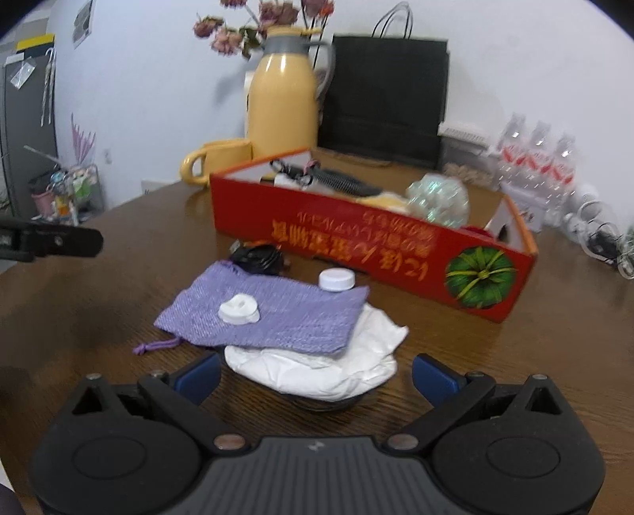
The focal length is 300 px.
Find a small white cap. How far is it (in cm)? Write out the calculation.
Position in the image: (333, 279)
Edges: (319, 280), (355, 280)
Size in the image = 355 − 319 = 36 px
Actual size ≈ 3.0 cm
Depth = focal length × actual size ÷ size in the image = 300 × 3.0 ÷ 36 = 25.0 cm
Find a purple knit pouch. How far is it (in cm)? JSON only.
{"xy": [293, 304], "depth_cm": 22.3}
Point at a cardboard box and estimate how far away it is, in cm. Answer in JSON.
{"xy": [478, 274], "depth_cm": 21.2}
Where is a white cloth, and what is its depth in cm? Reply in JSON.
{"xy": [344, 376], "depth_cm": 14.7}
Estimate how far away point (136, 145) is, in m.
1.055
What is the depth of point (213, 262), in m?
0.277
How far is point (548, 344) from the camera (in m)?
0.205
